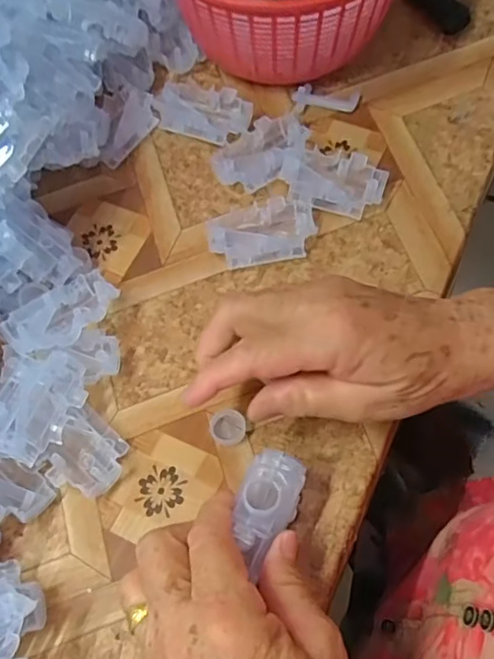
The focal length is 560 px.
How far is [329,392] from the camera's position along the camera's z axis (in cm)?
27.9

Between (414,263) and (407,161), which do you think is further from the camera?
(407,161)

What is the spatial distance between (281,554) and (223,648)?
65mm

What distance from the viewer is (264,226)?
0.396m

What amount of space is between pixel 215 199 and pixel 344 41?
14.4cm

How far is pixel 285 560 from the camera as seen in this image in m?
0.252

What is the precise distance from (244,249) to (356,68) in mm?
197

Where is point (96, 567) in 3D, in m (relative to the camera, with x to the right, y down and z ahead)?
(-0.081, 0.129, 0.284)

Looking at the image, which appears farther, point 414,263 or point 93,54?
point 93,54

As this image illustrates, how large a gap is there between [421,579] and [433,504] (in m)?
0.078

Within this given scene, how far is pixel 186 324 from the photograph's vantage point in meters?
0.362

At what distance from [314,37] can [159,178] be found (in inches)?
5.53

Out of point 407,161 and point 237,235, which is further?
point 407,161

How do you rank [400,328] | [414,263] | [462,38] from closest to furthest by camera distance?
1. [400,328]
2. [414,263]
3. [462,38]

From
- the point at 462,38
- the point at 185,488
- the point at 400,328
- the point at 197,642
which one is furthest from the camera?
the point at 462,38

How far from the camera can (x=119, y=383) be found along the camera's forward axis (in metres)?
0.341

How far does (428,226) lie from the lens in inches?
15.64

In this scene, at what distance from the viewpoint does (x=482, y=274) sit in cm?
149.0

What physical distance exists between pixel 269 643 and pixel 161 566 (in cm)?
5.8

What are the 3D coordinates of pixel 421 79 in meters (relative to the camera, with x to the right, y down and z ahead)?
(0.131, -0.183, 0.473)

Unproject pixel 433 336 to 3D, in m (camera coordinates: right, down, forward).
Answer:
(0.088, 0.006, 0.273)

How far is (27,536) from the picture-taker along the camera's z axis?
294 mm

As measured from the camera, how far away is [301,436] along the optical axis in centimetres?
31.9
